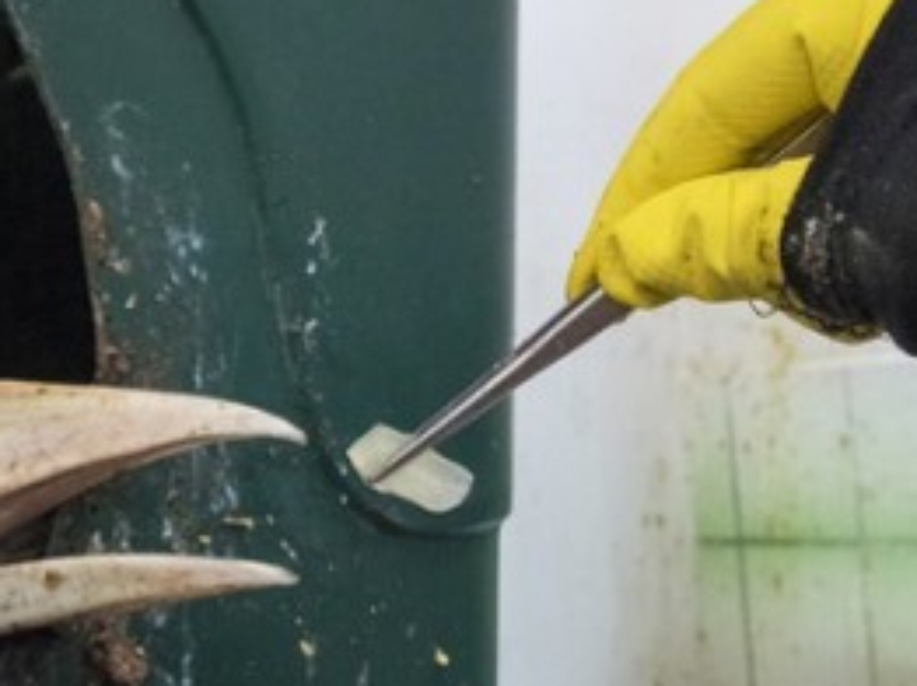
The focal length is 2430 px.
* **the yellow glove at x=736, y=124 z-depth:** 61 centimetres
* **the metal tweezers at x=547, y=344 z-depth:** 65 centimetres
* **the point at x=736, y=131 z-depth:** 61 centimetres
